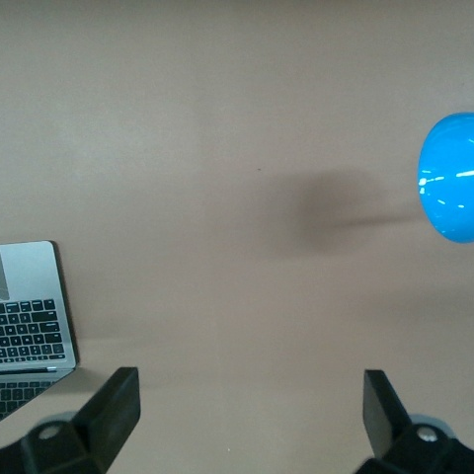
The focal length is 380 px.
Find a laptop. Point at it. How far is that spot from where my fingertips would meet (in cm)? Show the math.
Where the fingertips would meet: at (254, 377), depth ~ 16.4 cm
Laptop: at (17, 335), depth ~ 60.7 cm
Forward = object depth - fingertip depth = 60.7 - 16.4 = 44.3 cm
Right of the fingertips ~ -41.0 cm
Down from the fingertips ~ 9.5 cm
Straight-line distance = sqrt(forward**2 + right**2 + down**2) = sqrt(44.3**2 + (-41.0)**2 + 9.5**2) = 61.1 cm
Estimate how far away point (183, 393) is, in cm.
62.4
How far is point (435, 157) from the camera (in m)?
0.324
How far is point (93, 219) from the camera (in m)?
0.579
